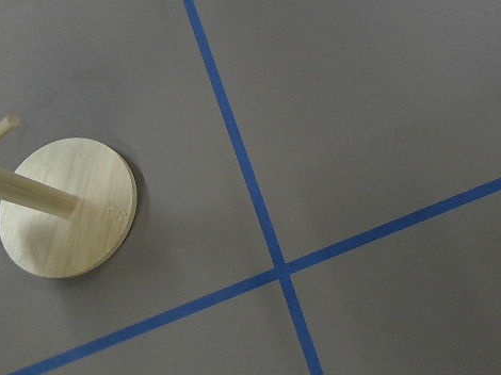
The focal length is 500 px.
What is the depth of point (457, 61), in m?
0.465
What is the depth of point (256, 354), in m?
0.407
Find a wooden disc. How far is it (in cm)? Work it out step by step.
Position in the image: (50, 246)
Edges: (37, 275), (99, 142)
Size in pixels = √((99 − 37)² + (275 − 142)²) = 147 px
Real size ≈ 12.7 cm
Depth = focal length × real size ÷ size in pixels = 500 × 12.7 ÷ 147 = 43.2 cm
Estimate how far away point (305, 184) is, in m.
0.444
